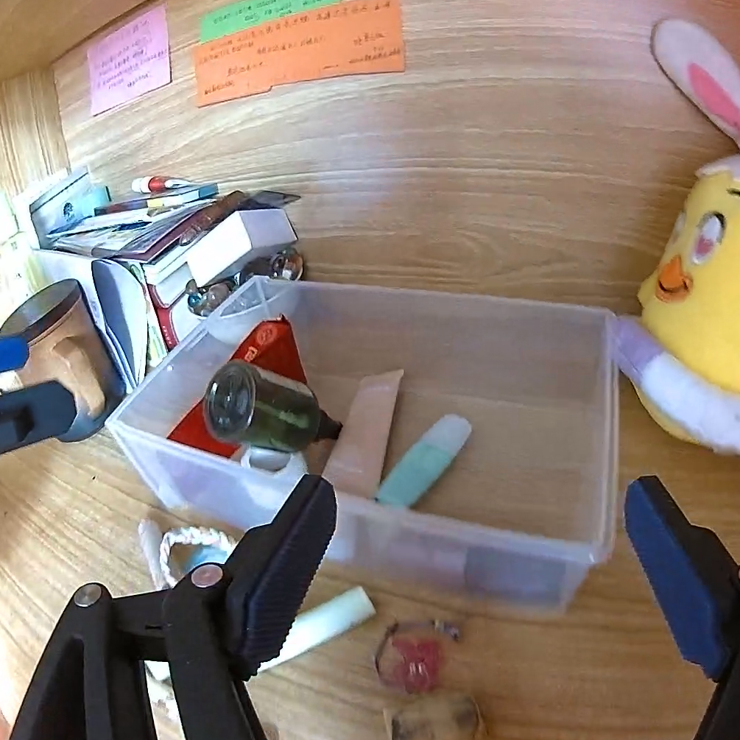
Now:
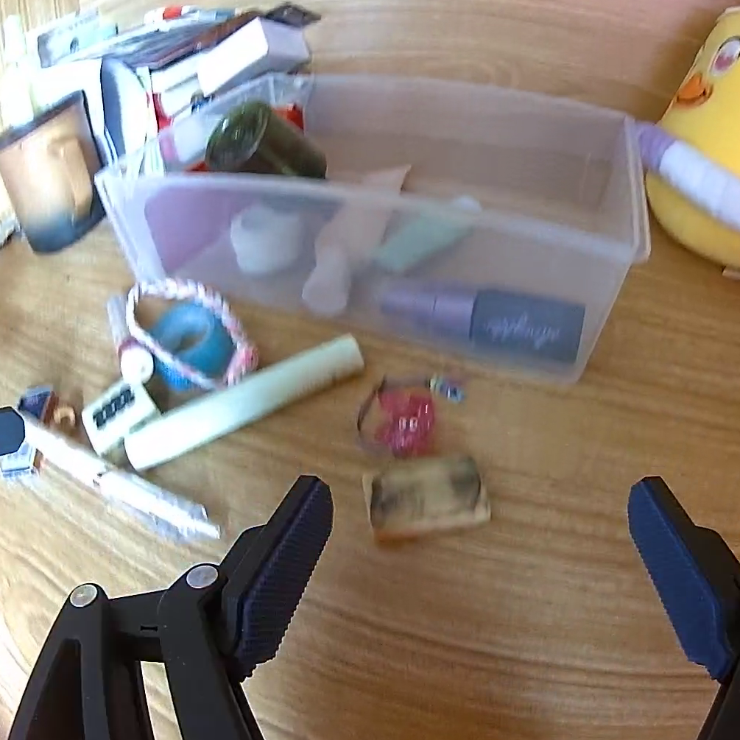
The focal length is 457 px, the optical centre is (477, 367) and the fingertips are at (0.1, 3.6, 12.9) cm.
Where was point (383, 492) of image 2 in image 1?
[401, 728]
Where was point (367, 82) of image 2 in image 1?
[353, 289]
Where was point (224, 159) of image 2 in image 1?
[222, 423]
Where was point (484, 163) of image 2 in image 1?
[474, 366]
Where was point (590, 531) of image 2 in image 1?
out of view
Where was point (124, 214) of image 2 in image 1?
[138, 454]
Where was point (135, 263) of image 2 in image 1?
[156, 489]
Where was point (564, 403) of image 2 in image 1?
[553, 631]
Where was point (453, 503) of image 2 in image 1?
[457, 734]
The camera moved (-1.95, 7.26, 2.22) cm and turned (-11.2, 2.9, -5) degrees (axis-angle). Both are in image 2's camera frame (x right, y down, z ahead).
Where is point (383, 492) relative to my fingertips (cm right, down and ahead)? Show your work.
Same point in image 1: (401, 728)
Lens distortion: too large to triangulate
Estimated depth ≈ 14.2 cm
Right of the camera ≈ -3.0 cm
Down from the camera ≈ 4.1 cm
Offset = (right, down, depth) − fingertips = (-3.0, 4.1, 14.2) − (0.1, 3.6, 12.9) = (-3.1, 0.5, 1.3) cm
Between the fingers? maybe
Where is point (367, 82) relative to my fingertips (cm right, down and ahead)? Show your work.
Same point in image 1: (353, 289)
Lens distortion: too large to triangulate
Estimated depth ≈ 24.9 cm
Right of the camera ≈ -7.1 cm
Down from the camera ≈ -18.5 cm
Offset = (right, down, depth) − fingertips = (-7.1, -18.5, 24.9) − (0.1, 3.6, 12.9) = (-7.2, -22.1, 12.0) cm
Between the fingers? no
